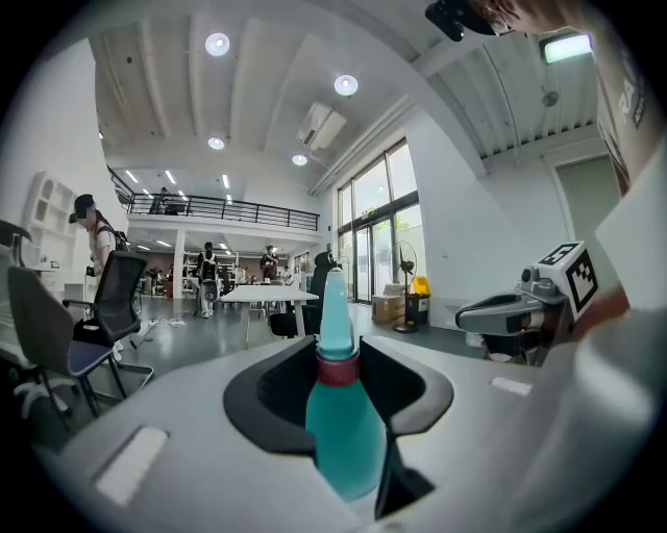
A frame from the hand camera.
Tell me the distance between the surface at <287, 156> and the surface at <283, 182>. approx. 1.1 m
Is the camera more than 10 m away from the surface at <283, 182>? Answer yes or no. no
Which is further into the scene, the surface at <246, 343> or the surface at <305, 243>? the surface at <305, 243>
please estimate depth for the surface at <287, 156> approx. 5.4 m
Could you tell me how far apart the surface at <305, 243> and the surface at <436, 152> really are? approx. 5.4 m
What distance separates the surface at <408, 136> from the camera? approx. 2.8 m
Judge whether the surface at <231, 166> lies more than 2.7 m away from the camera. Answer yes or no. yes
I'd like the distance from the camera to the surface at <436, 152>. approx. 2.3 m
